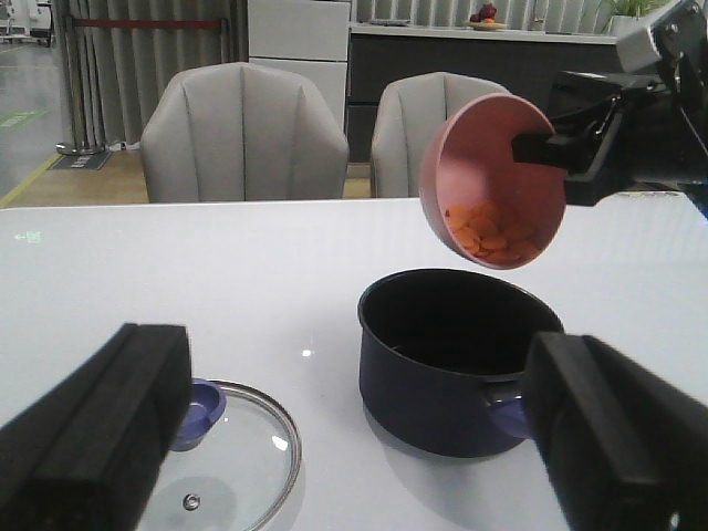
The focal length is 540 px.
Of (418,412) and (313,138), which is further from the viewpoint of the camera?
(313,138)

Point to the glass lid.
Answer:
[228,465]

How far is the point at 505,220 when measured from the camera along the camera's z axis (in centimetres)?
45.0

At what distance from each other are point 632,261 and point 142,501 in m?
0.832

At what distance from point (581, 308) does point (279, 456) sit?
0.415 m

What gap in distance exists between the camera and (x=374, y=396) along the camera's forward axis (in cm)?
45.2

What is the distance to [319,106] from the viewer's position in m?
1.343

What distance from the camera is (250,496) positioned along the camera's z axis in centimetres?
39.1

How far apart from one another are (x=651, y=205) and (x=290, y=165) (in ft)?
2.645

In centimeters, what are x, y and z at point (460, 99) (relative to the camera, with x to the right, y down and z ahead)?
(28.1, -37.7, 144.5)

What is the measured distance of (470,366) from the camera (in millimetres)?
533

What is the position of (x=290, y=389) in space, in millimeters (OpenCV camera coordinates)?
(-59, 136, 497)

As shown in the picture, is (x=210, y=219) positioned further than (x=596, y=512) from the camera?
Yes

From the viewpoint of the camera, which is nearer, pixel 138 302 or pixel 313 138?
pixel 138 302

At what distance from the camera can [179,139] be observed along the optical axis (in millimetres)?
1265

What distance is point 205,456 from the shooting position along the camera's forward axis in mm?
422

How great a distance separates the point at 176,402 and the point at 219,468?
35.3 cm

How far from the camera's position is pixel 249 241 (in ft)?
2.588
